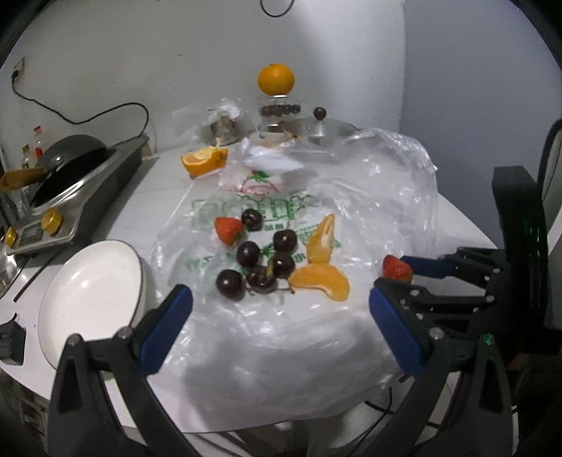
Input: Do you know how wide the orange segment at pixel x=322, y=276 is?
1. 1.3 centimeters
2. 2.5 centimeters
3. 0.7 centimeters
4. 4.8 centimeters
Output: 2
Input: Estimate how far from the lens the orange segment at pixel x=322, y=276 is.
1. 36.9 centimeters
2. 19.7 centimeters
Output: 2
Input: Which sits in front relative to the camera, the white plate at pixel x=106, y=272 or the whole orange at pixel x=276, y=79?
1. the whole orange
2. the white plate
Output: 2
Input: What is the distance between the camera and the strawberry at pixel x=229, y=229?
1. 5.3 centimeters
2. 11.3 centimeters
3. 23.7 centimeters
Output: 3
